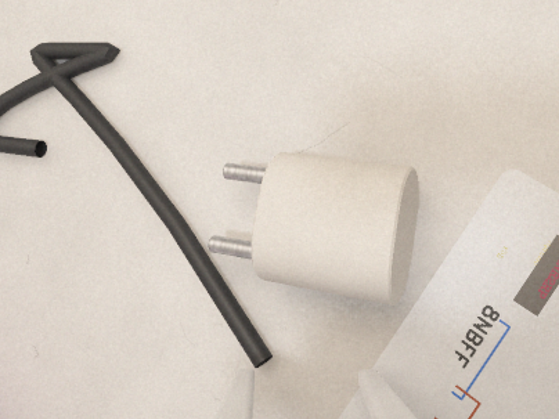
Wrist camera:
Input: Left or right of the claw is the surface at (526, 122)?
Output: Right.
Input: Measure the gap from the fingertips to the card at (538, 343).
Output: 53 mm.
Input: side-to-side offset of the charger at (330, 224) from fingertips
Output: Right 5 mm.
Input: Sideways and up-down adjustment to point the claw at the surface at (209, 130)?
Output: Left 26 mm; up 58 mm.
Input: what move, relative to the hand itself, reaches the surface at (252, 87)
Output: Left 13 mm; up 70 mm; forward 35 mm.
